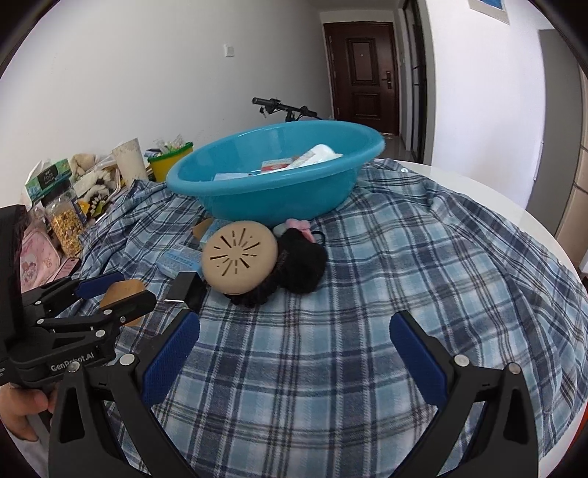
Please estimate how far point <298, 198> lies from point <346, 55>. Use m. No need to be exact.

4.20 meters

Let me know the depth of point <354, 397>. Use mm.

132 millimeters

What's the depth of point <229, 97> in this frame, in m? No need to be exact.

1.16 meters

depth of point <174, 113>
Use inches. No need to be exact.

32 inches

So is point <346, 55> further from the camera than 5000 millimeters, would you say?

no

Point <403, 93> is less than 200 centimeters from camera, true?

no

